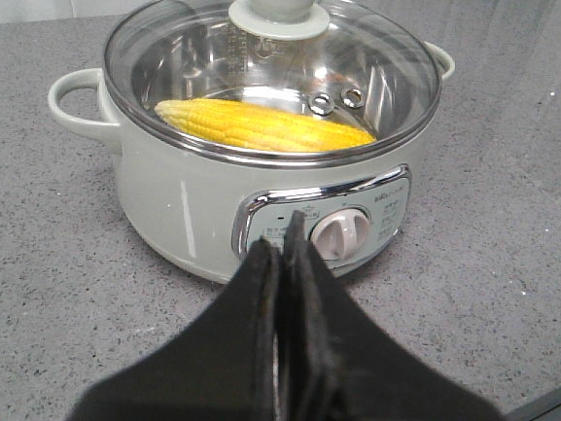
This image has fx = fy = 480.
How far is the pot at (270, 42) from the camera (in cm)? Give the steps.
True span ≈ 23.6 cm
Opposite edges: (107, 40), (404, 212)
Span in pixels = √((404 - 107)² + (212 - 40)²) = 343 px
Depth = focal length · true span / span in pixels = 480 · 23.6 / 343 = 33.0 cm
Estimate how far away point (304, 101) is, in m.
0.433
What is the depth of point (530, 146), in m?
0.525
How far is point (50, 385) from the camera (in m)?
0.293
